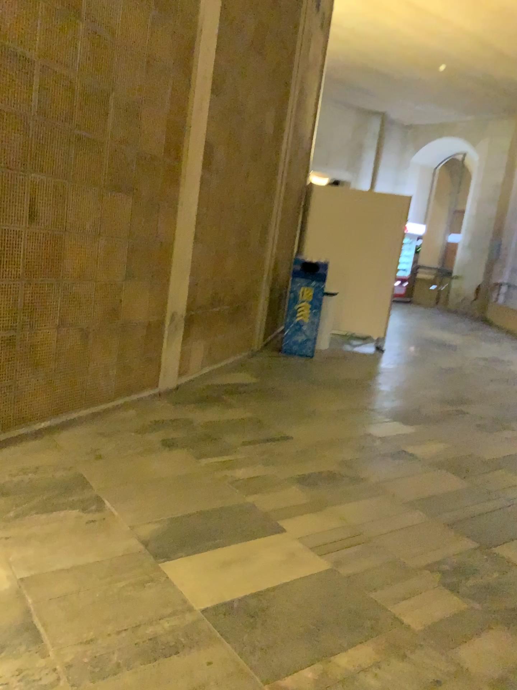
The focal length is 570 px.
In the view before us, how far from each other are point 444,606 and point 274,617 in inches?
24.9

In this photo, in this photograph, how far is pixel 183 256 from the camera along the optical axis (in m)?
3.91

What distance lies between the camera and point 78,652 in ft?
5.12

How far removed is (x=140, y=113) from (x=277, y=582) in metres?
2.58

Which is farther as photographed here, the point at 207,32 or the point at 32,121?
the point at 207,32

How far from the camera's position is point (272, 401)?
4.21 meters

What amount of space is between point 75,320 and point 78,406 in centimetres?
52

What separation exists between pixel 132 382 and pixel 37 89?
5.99 ft

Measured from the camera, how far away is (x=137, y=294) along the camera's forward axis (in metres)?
3.57

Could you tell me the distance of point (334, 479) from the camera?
297 centimetres

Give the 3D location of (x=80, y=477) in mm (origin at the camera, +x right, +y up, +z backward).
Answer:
(-802, -633, -2590)

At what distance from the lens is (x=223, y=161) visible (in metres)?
4.32

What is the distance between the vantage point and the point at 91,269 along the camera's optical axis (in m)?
3.15

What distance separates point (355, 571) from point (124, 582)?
2.79ft

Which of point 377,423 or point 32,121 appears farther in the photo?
point 377,423

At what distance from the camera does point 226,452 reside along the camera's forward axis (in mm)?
3156

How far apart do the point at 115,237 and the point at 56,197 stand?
508mm

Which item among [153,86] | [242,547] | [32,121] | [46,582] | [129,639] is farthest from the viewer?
[153,86]

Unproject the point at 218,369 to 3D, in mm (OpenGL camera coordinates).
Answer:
(-334, -269, -4832)

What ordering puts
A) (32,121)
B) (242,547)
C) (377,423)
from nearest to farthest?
(242,547), (32,121), (377,423)

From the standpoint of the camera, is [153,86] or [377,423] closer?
[153,86]

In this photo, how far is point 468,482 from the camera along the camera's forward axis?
10.4 feet

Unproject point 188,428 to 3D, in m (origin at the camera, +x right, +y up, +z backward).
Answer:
(-0.42, -0.55, -3.44)
